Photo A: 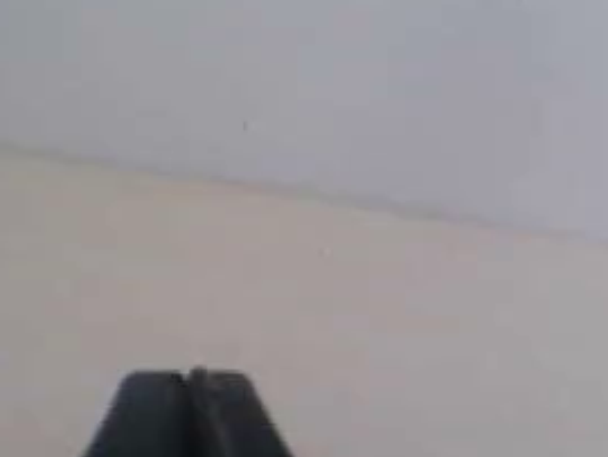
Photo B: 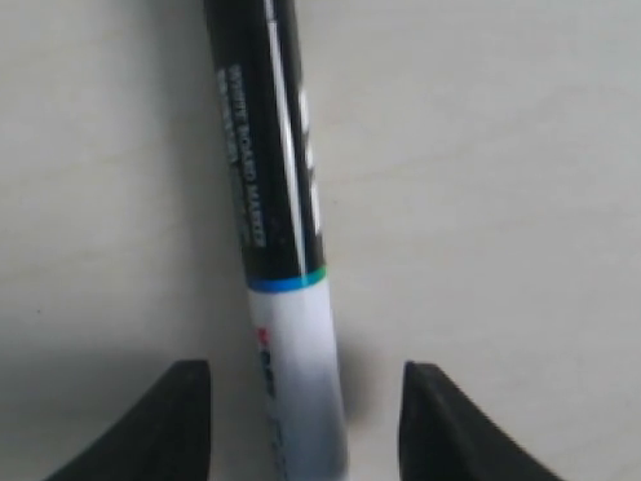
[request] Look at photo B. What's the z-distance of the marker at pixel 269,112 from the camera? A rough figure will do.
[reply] 0.10 metres
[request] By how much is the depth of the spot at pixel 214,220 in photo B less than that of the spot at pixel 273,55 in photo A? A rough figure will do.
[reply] 0.56 metres
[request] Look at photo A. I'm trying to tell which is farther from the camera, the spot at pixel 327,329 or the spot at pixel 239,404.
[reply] the spot at pixel 327,329
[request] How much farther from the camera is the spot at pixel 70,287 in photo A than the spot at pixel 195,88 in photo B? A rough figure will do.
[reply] 0.46 metres
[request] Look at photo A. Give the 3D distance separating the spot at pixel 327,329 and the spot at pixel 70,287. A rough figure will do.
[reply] 0.14 metres
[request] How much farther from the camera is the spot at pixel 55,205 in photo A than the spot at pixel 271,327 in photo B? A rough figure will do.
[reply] 0.53 metres
